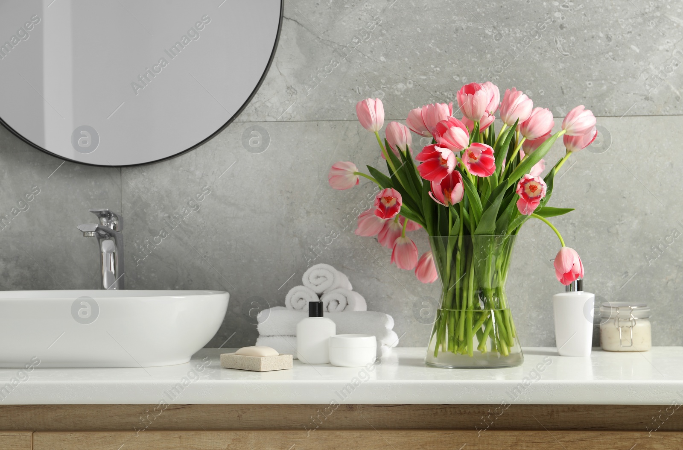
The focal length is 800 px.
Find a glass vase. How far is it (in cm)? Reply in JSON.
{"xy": [473, 305], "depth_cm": 138.3}
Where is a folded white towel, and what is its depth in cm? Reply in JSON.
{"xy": [292, 346], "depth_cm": 148.9}
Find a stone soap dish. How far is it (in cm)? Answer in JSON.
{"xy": [256, 359], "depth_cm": 134.3}
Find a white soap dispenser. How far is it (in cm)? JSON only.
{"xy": [573, 320], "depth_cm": 151.1}
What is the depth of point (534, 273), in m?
1.650
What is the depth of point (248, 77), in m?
1.683
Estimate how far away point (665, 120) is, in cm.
165.7
